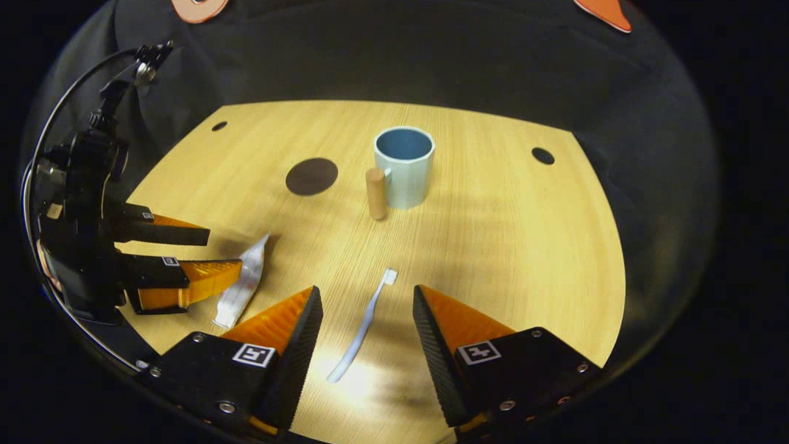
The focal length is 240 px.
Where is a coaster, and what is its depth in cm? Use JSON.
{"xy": [311, 176], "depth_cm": 37.8}
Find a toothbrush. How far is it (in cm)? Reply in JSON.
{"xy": [363, 325], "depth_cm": 21.4}
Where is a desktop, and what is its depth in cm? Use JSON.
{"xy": [517, 236], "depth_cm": 26.7}
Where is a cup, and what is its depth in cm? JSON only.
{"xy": [405, 165], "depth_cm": 25.0}
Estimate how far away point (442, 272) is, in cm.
25.0
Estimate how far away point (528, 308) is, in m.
0.196
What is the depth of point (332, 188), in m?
0.356
